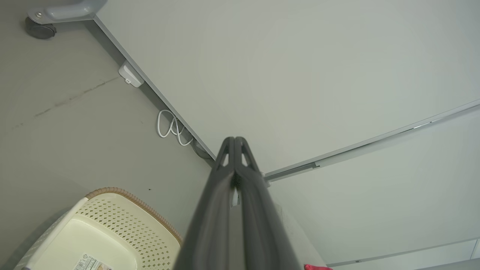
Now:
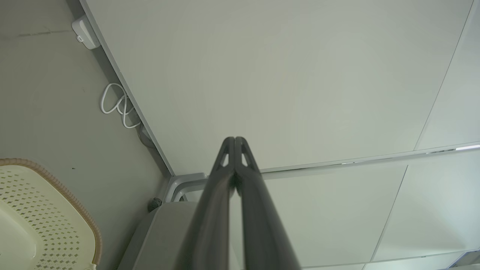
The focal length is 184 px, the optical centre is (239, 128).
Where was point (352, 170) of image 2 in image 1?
[430, 132]
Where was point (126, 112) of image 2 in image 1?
[179, 132]
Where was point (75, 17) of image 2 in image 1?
[119, 65]
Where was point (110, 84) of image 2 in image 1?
[160, 112]
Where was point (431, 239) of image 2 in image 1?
out of view
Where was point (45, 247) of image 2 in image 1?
[143, 260]
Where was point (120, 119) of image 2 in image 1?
[176, 139]
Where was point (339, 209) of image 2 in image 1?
[425, 180]
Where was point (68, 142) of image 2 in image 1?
[141, 168]
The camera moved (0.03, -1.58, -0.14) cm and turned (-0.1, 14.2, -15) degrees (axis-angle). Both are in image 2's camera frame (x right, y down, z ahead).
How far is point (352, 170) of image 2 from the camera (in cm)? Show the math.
Same point in image 1: (430, 132)
Lens distortion: too large to triangulate
Depth by eye ≈ 87.2 cm
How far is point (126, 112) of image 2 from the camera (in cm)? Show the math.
Same point in image 1: (179, 132)
Lens distortion: small
Without the rotation = (179, 132) rotated by (0.1, -14.2, 15) degrees = (125, 108)
Disparity in y = 108 − 112 = -4 px, too small to triangulate
Depth by eye ≈ 76.0 cm
